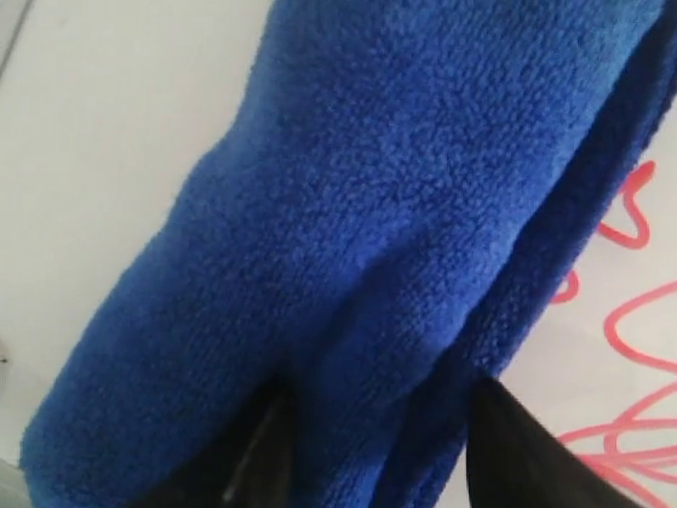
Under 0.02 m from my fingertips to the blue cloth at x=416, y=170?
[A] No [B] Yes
A
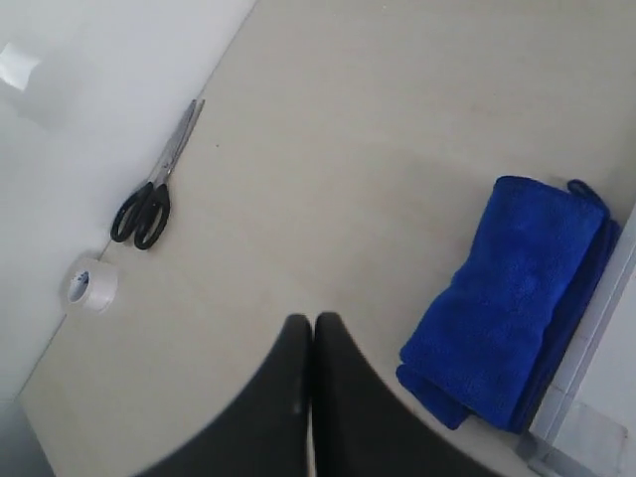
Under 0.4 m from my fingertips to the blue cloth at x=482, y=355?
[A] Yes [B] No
A
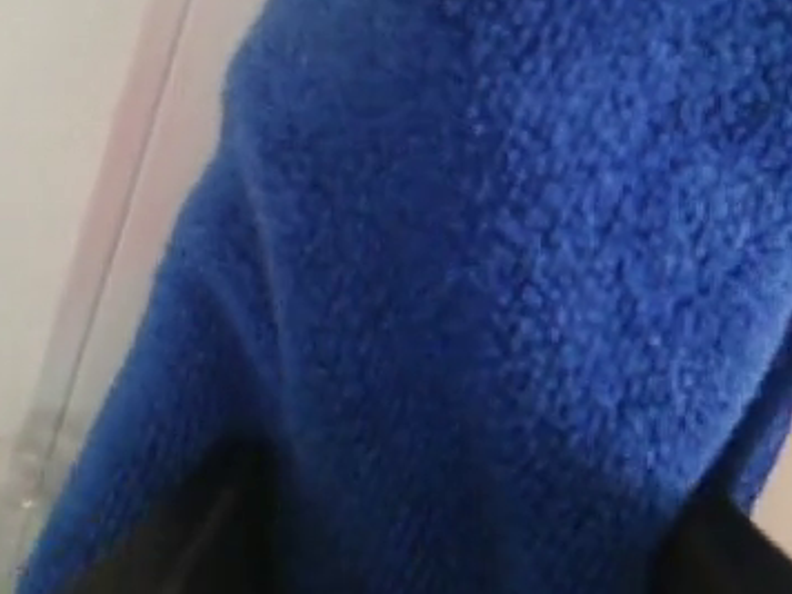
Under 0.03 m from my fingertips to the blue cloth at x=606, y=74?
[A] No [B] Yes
A
